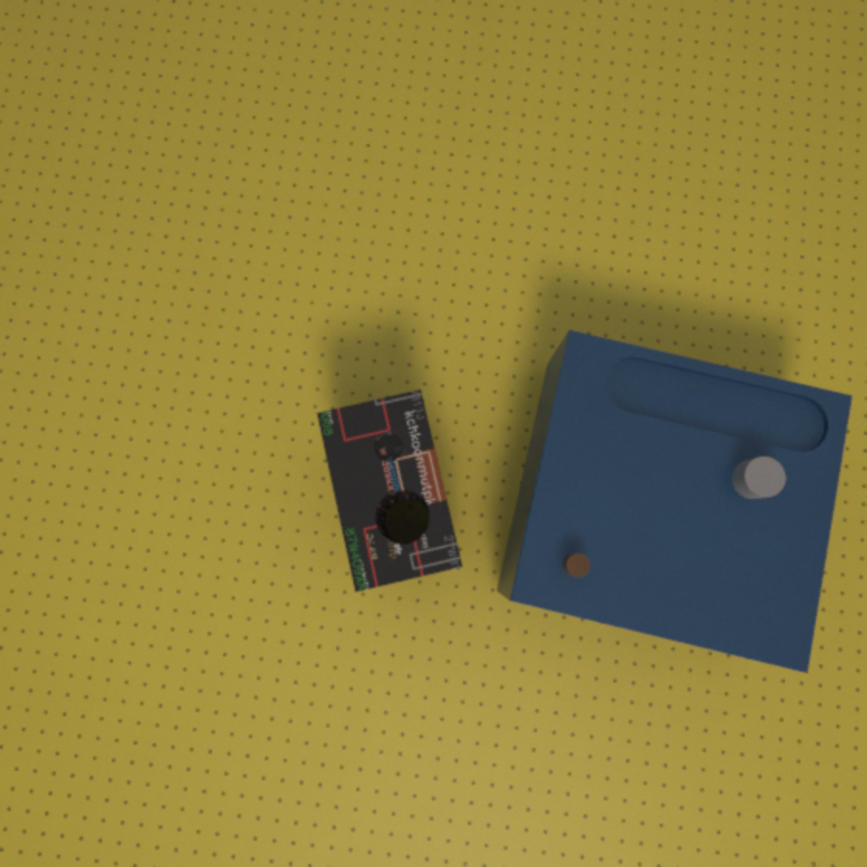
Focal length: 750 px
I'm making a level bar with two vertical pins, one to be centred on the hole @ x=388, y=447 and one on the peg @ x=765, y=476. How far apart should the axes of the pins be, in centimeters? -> 16.2 centimetres.
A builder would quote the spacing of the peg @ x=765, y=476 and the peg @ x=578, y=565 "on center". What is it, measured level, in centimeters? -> 8.8 centimetres.
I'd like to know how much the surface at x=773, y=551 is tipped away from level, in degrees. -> 0 deg.
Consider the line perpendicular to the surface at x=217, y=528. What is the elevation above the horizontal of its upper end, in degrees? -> 90 deg.
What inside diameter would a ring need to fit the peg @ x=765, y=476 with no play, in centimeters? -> 1.7 centimetres.
